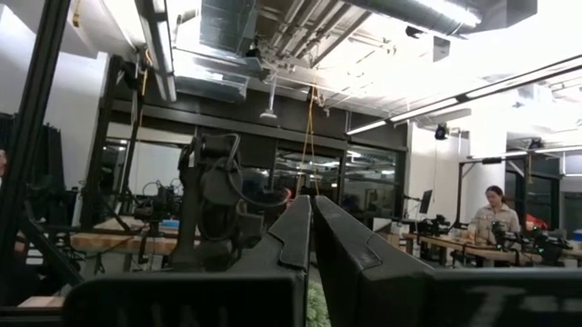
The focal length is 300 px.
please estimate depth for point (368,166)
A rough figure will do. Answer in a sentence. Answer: The distance between the lens and point (368,166) is 5.5 m.
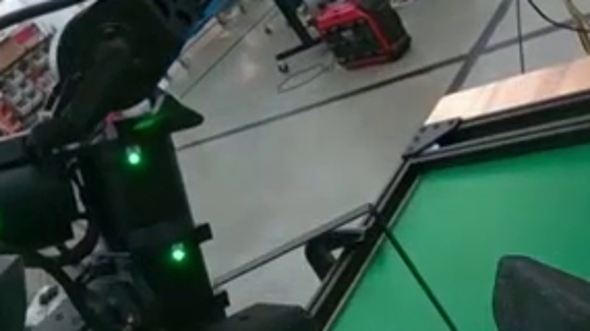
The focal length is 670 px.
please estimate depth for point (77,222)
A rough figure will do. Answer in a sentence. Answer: The distance between the lens and point (77,222) is 0.4 m.
